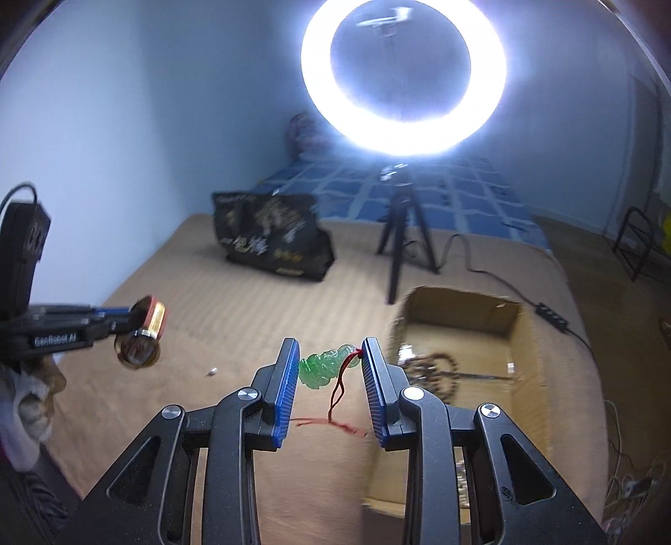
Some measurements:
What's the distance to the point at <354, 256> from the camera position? Approx. 19.1in.
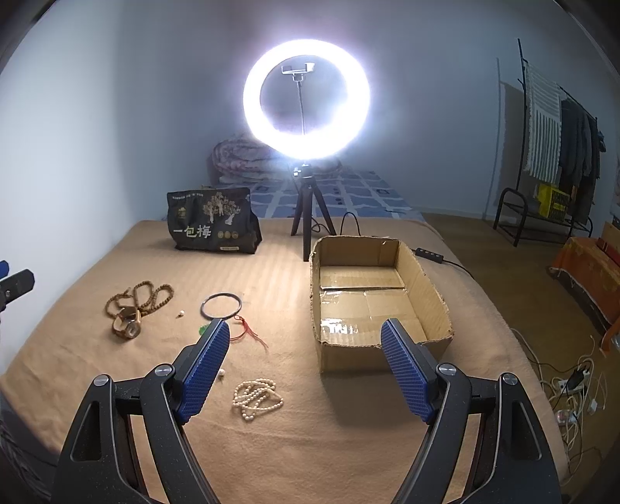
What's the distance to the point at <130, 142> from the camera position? Approx. 22.7in.
